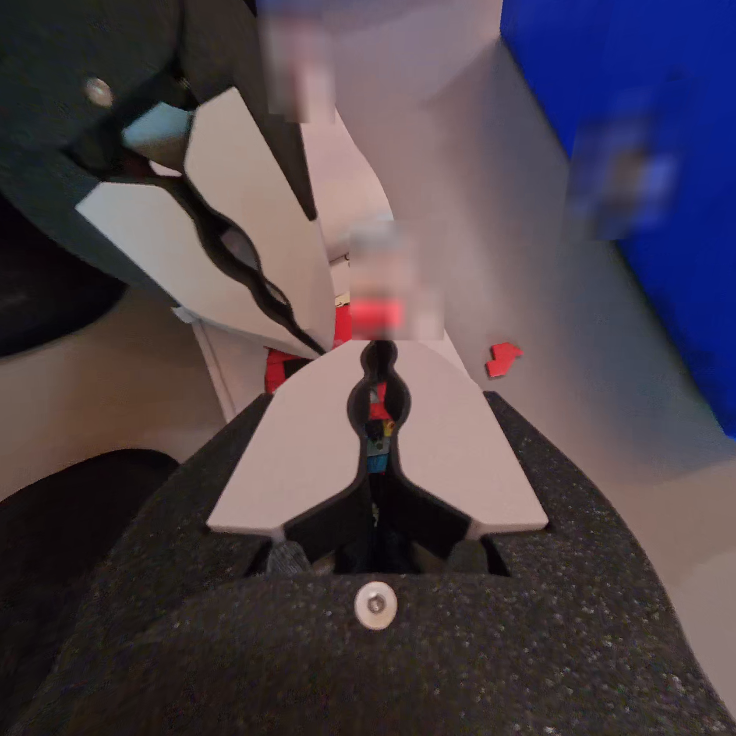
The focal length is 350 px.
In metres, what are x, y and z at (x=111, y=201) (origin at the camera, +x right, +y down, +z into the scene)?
(-0.079, -0.052, 0.112)

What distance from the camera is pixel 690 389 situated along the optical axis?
0.168 meters

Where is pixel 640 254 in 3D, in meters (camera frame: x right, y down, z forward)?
(0.134, -0.056, 0.165)

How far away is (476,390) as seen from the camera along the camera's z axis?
0.314ft

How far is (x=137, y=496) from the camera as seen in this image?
177mm

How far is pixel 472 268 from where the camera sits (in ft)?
0.630

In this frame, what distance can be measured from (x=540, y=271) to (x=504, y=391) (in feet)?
0.227

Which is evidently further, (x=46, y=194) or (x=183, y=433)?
(x=183, y=433)

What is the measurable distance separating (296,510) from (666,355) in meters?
0.198

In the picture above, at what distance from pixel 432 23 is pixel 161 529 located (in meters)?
0.304

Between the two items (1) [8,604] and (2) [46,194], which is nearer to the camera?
(2) [46,194]

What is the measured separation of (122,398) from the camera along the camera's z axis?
20.5cm

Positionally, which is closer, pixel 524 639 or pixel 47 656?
pixel 524 639

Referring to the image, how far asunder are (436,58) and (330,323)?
198 mm

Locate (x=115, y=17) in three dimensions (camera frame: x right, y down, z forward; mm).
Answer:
(-62, -87, 88)

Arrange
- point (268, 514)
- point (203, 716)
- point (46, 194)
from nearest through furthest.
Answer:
point (203, 716), point (268, 514), point (46, 194)

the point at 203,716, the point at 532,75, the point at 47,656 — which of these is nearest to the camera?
the point at 203,716

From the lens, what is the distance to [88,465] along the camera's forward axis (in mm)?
187

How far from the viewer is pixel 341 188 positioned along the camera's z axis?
184mm

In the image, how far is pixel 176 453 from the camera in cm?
19.6

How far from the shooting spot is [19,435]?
20.8cm

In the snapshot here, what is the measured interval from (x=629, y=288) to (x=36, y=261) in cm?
32.4

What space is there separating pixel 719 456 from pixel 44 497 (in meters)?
0.329
